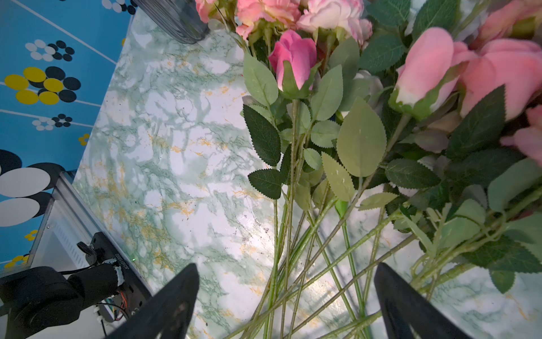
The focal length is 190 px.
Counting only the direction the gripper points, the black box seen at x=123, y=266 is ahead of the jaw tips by 7.4 in.
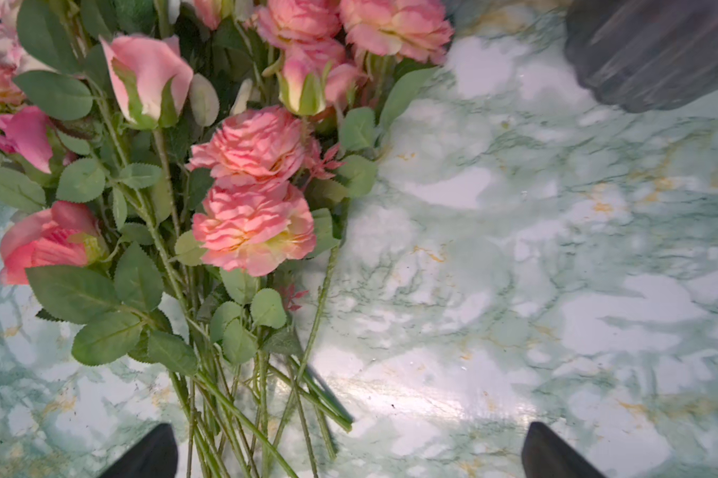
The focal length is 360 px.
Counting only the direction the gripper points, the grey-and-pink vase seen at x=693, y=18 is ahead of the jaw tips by 5.0 in.
